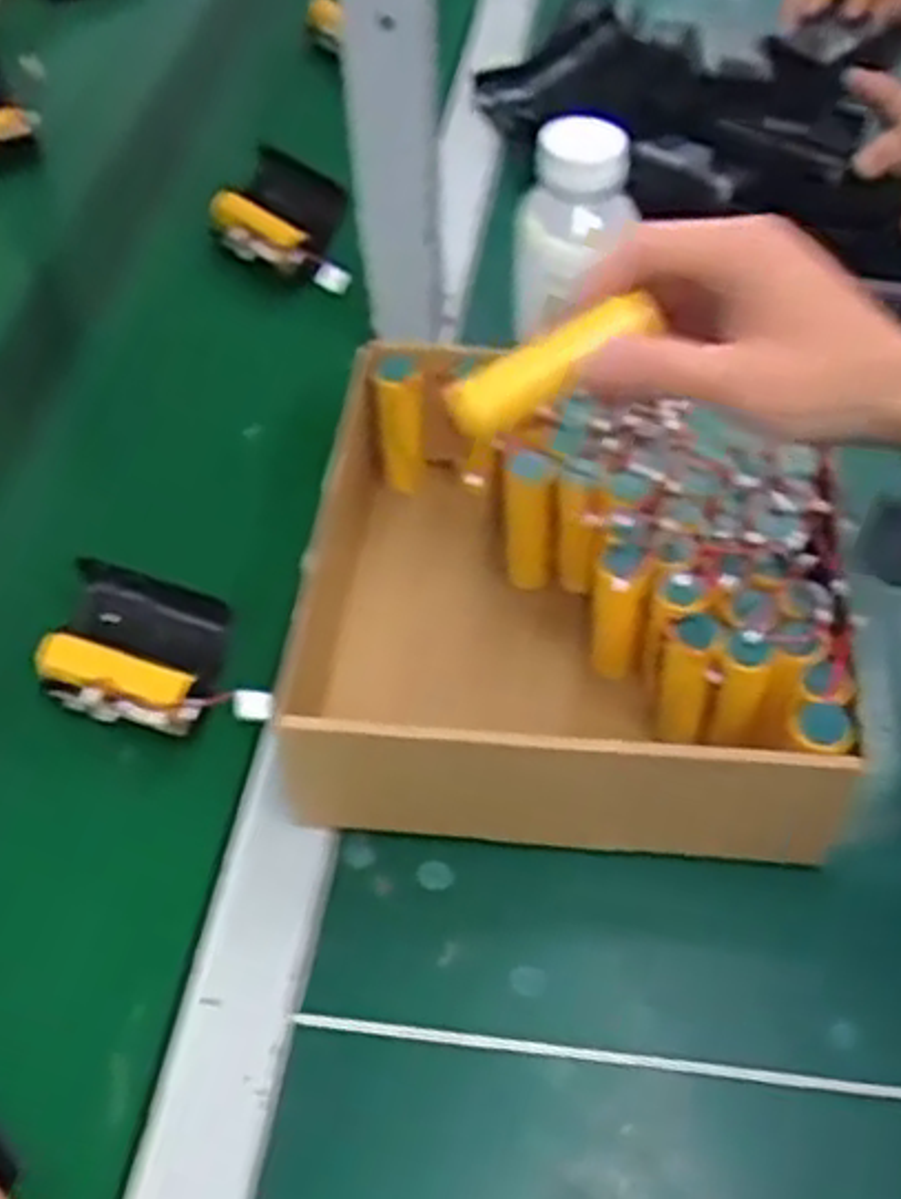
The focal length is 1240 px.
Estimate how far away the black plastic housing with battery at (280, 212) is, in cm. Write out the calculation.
Opposite edges: (208, 209), (352, 276)
Physical size ≈ 9.9 cm
Apparent size = √((352 − 208)² + (276 − 209)²) = 159 px
Depth = focal length × physical size / apparent size = 1240 × 9.9 / 159 = 77.2 cm
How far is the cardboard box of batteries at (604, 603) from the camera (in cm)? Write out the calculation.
Opposite edges: (274, 691), (856, 691)
Physical size ≈ 26.3 cm
Apparent size = 856 − 274 = 582 px
Depth = focal length × physical size / apparent size = 1240 × 26.3 / 582 = 56.0 cm
